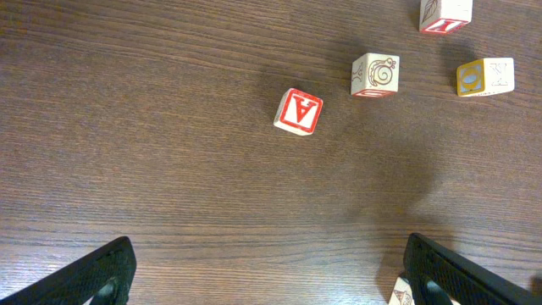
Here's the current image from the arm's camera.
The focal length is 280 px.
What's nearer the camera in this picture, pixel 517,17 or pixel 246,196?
pixel 246,196
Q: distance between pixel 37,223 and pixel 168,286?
~4.7 in
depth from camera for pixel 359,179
~10.4 in
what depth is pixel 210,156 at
~9.7 in
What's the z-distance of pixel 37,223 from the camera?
~8.9 in
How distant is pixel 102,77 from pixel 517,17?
~16.3 in
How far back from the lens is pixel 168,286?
~9.5 in
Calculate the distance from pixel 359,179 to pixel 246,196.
~4.3 in
